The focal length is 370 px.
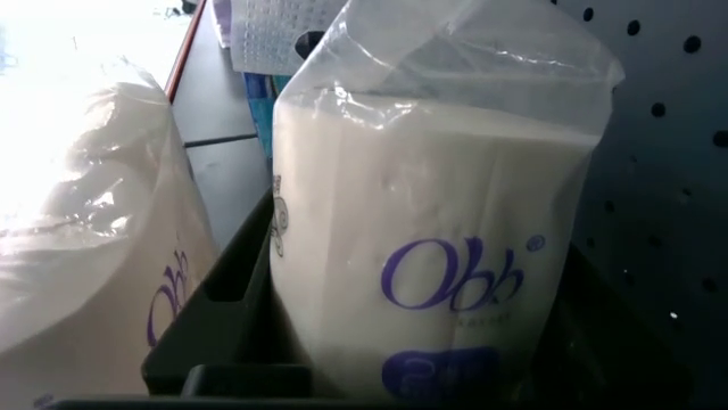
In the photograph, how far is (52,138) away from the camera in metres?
0.133

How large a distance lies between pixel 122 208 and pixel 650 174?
0.682 ft

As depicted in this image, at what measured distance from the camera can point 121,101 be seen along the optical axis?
157 millimetres

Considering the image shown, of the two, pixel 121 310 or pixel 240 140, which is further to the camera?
pixel 240 140

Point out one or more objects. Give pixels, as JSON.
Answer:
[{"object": "white tissue pack", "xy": [444, 228]}]

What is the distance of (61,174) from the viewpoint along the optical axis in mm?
118

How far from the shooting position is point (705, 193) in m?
0.146

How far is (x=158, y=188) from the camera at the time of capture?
131 mm

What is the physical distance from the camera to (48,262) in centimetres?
9.2

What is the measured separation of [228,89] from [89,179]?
0.487m

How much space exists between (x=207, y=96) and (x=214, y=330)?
21.37 inches

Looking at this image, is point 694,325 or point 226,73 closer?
point 694,325

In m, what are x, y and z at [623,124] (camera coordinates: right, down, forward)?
(0.121, -0.037, 0.172)

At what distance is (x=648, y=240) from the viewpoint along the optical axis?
170 mm

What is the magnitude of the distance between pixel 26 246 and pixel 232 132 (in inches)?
15.56

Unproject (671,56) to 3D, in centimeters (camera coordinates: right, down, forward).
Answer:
(12.4, -5.9, 14.9)

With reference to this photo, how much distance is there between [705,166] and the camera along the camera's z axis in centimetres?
14.4

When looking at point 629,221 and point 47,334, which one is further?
point 629,221
